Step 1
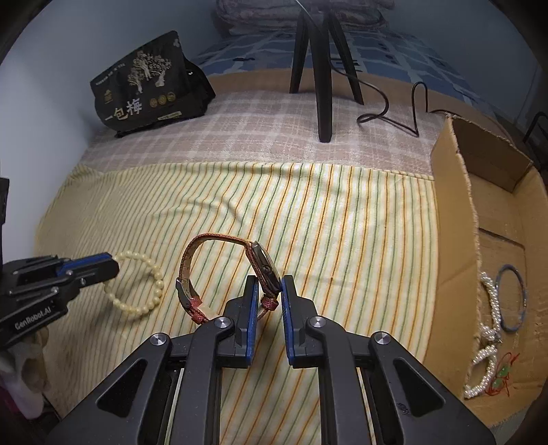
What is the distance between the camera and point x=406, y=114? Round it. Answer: 22 centimeters
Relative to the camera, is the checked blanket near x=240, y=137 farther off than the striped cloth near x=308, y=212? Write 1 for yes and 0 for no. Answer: 1
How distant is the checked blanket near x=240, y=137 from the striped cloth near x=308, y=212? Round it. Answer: 13 centimeters
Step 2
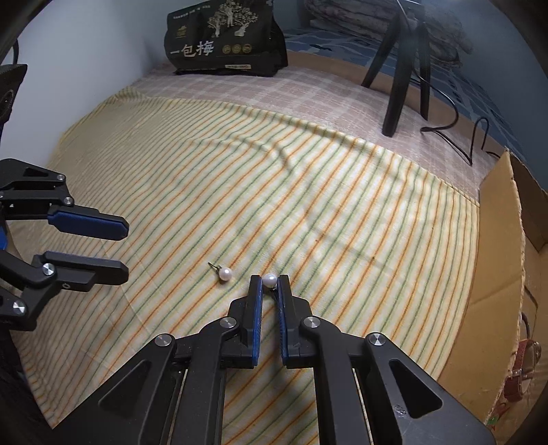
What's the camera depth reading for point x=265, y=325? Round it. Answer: 11 centimeters
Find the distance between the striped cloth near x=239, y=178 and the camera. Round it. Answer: 16 centimeters
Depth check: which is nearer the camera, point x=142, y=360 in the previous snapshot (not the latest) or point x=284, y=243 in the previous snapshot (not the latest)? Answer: Point x=142, y=360 in the previous snapshot (not the latest)
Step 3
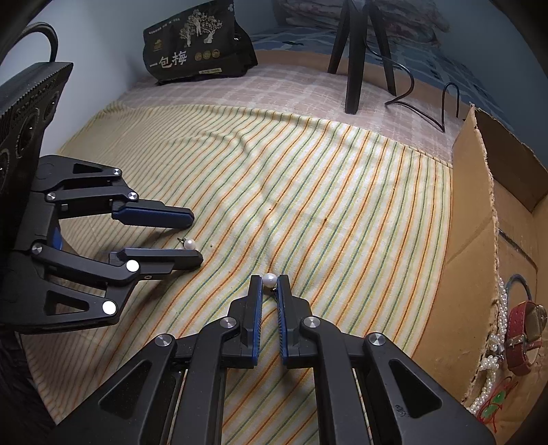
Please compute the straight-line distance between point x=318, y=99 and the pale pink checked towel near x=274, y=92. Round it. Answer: 6 centimeters
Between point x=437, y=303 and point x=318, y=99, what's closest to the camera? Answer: Point x=437, y=303
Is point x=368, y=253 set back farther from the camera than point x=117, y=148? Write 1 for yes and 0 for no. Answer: 0
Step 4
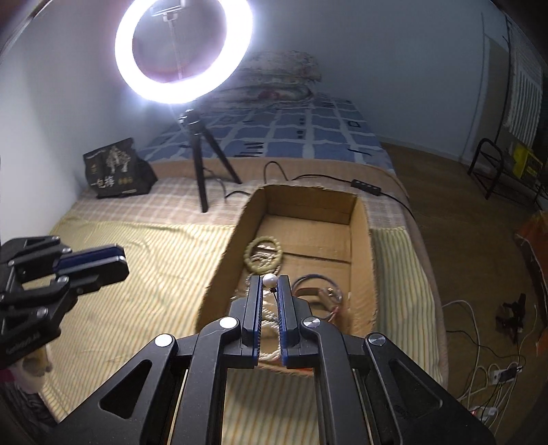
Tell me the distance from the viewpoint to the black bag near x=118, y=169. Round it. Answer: 44 centimeters
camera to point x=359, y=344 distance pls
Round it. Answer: 7 centimeters
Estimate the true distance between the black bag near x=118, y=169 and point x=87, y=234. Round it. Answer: 19 centimeters
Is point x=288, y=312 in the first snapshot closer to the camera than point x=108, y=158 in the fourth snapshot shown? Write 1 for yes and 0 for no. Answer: 1
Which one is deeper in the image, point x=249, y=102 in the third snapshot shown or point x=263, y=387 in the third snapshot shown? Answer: Point x=249, y=102 in the third snapshot shown
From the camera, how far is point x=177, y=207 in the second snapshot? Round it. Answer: 15 centimeters
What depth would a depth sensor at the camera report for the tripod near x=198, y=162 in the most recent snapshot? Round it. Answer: 38 centimeters
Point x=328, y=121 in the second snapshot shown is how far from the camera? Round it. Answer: 19 centimeters
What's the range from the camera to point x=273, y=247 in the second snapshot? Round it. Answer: 13 centimeters
